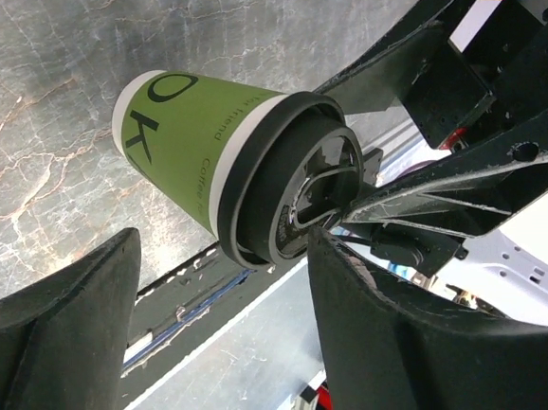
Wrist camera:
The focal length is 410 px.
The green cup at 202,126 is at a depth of 7.2in.
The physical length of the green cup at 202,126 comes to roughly 4.6in.
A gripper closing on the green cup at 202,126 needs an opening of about 2.7in.
